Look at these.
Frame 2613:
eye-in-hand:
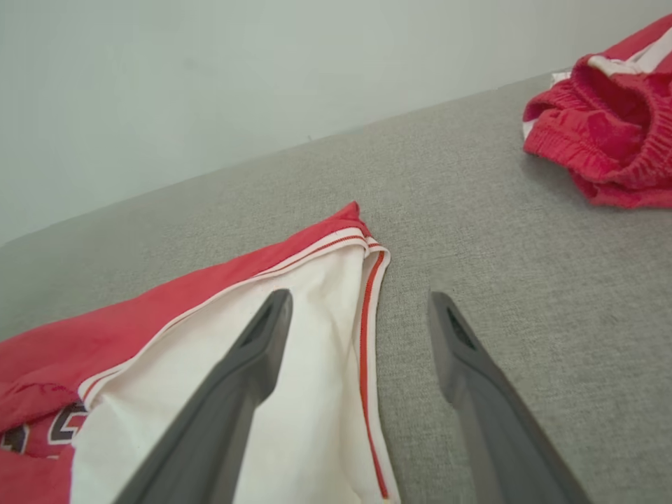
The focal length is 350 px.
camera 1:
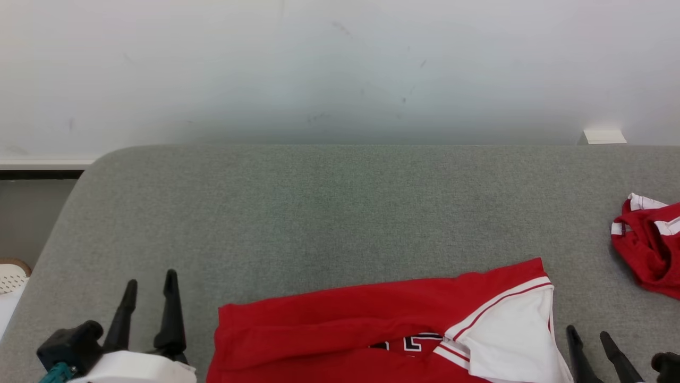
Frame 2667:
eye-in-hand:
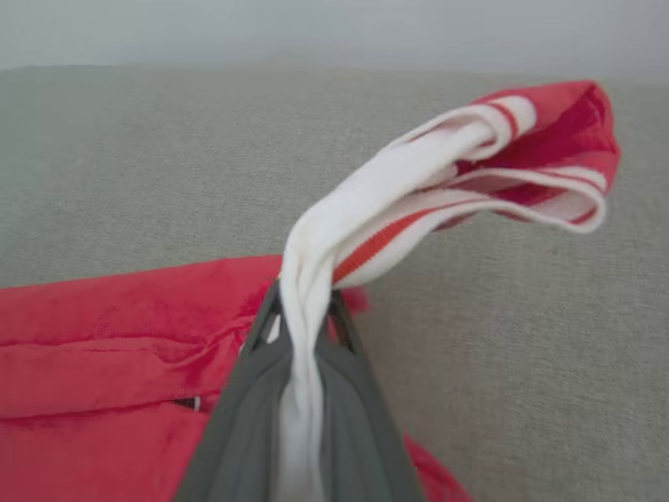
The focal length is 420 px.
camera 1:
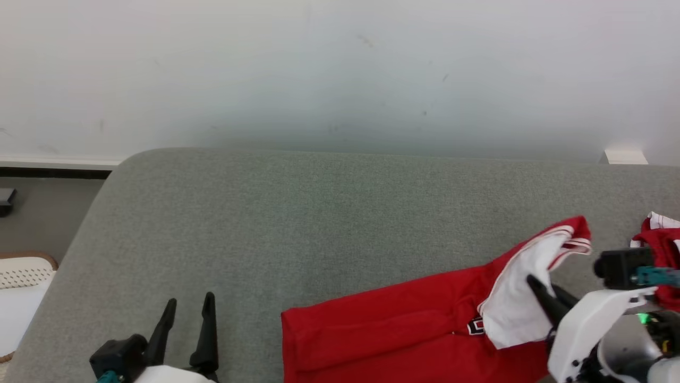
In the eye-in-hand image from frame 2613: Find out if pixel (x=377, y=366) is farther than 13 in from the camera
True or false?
False
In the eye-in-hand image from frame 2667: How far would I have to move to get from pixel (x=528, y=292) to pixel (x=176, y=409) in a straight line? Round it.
My estimate is 8 in.
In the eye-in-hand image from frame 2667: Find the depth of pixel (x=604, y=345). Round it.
Roughly 9 in.
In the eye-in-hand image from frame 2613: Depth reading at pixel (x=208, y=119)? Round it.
The camera is 24 in from pixel (x=208, y=119).
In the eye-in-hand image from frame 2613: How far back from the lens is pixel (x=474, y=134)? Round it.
Around 11 in.
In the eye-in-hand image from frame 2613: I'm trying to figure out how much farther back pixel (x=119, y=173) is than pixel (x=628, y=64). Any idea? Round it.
Roughly 20 in farther from the camera.
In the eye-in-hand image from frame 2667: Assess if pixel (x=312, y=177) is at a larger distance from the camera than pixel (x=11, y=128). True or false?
False
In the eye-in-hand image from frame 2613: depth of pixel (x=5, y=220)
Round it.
It's 30 in away.
